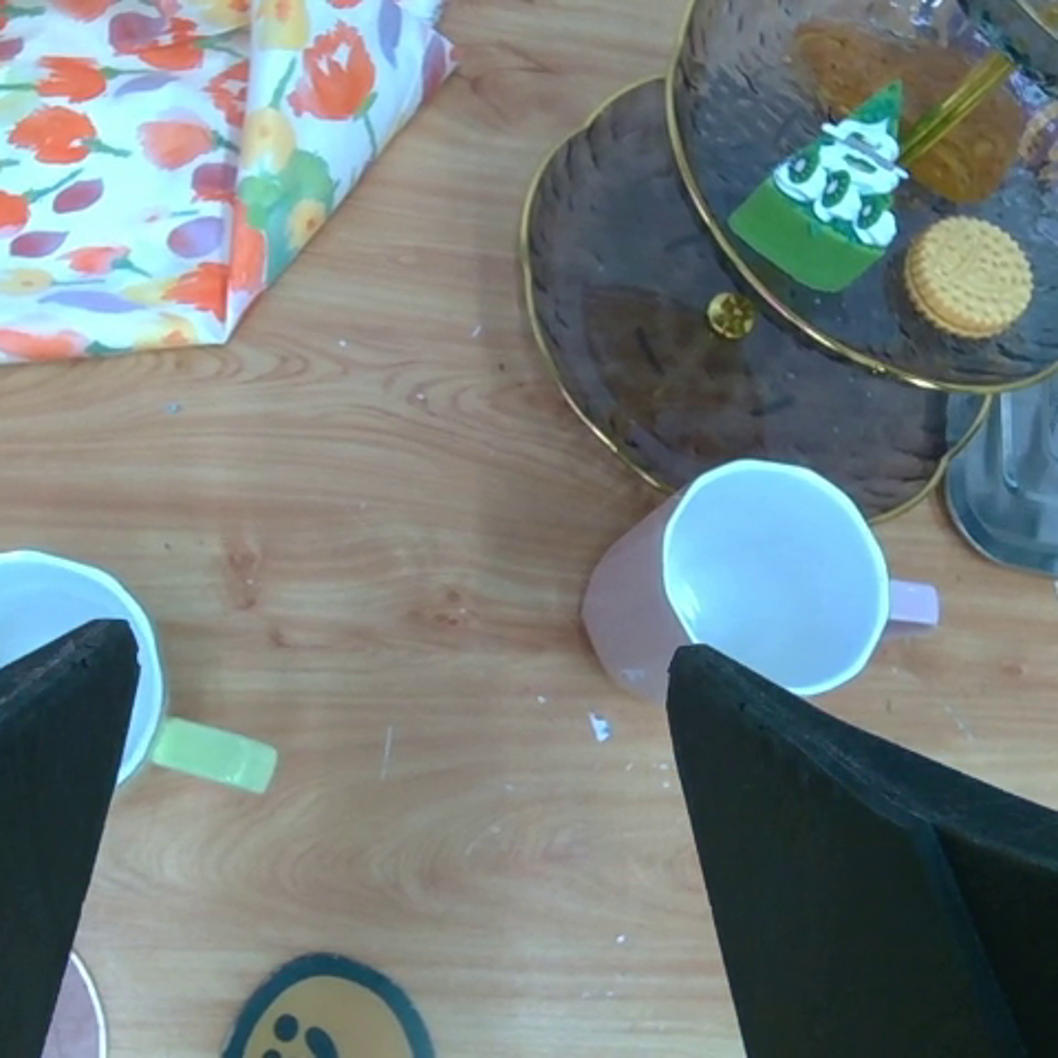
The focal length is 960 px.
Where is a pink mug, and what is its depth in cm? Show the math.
Position in the image: (765, 574)
Edge pixels: (624, 686), (860, 516)
Size in pixels = √((860 − 624)² + (686 − 516)²) = 291 px
Real size ≈ 11.5 cm
Depth = focal length × real size / size in pixels = 960 × 11.5 / 291 = 37.9 cm
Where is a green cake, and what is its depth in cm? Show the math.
Position in the image: (832, 188)
Edge pixels: (804, 147), (893, 236)
Size in pixels = √((893 − 804)² + (236 − 147)²) = 126 px
Real size ≈ 4.3 cm
Depth = focal length × real size / size in pixels = 960 × 4.3 / 126 = 32.8 cm
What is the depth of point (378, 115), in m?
0.44
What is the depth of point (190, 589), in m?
0.40
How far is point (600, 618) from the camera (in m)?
0.40
